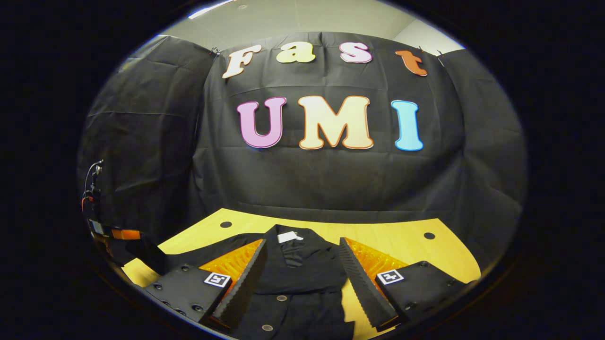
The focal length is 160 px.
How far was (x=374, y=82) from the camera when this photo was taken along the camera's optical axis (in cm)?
57.4

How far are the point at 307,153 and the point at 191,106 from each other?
847mm

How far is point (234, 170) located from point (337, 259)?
0.77m

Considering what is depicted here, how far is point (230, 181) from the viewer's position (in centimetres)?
88.9

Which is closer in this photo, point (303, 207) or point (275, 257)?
point (275, 257)

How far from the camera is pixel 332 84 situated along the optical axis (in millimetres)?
631

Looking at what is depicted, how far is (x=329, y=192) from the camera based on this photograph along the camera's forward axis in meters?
0.78

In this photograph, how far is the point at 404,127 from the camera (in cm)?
59.6

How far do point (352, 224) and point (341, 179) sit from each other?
26.2 cm

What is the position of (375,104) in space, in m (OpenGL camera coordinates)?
(0.372, 0.453, -0.609)

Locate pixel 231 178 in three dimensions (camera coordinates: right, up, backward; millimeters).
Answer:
(-415, 47, -883)

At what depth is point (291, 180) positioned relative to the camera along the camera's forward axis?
31.88 inches

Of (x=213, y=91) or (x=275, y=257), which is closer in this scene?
(x=275, y=257)

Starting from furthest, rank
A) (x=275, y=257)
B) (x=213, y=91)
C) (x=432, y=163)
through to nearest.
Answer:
(x=213, y=91) > (x=432, y=163) > (x=275, y=257)

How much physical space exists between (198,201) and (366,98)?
4.101ft

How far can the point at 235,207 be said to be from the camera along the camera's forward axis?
3.083ft

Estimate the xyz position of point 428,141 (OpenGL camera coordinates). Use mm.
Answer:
(673, 255, -574)

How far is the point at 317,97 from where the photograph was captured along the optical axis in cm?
66.5

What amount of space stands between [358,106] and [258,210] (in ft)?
2.79

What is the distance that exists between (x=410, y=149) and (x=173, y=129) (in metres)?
1.32

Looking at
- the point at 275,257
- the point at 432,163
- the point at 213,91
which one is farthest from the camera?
the point at 213,91

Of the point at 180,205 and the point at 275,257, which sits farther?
the point at 180,205

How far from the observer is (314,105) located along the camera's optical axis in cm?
68.1
